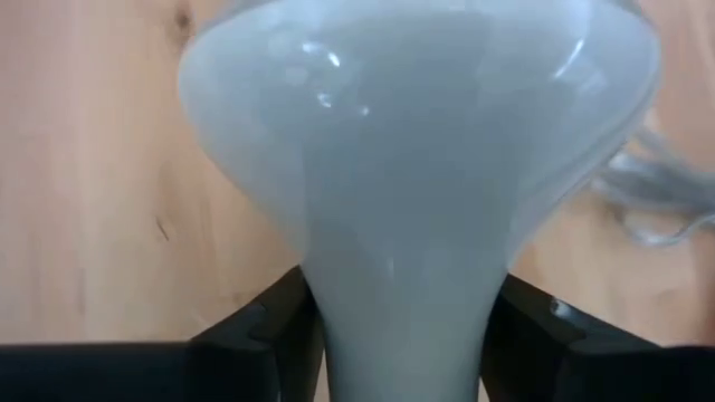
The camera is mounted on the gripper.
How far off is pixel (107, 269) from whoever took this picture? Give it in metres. 0.125 m.
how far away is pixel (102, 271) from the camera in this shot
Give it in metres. 0.125 m.
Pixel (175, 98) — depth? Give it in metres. 0.139 m.
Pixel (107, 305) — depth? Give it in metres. 0.124 m.
